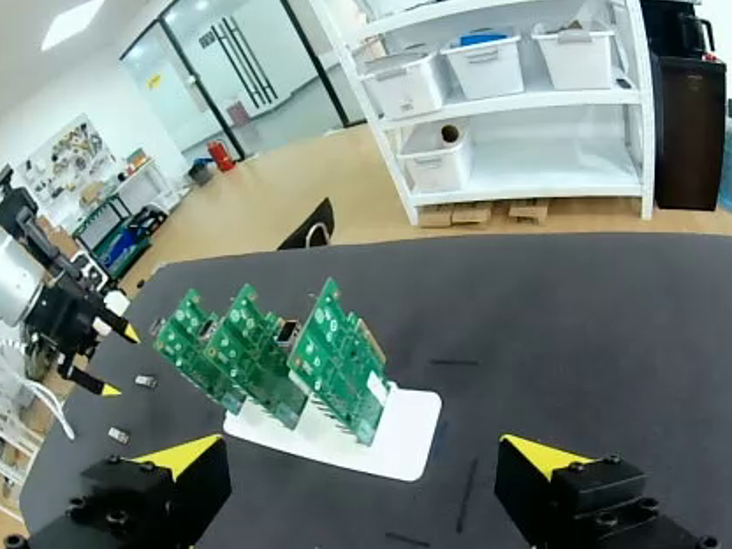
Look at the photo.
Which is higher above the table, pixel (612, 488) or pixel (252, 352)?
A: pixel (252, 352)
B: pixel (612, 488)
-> B: pixel (612, 488)
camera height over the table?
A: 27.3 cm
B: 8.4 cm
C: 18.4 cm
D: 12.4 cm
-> A: 27.3 cm
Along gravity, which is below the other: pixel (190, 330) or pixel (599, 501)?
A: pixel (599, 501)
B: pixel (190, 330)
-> B: pixel (190, 330)
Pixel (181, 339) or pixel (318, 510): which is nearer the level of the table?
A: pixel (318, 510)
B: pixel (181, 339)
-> A: pixel (318, 510)
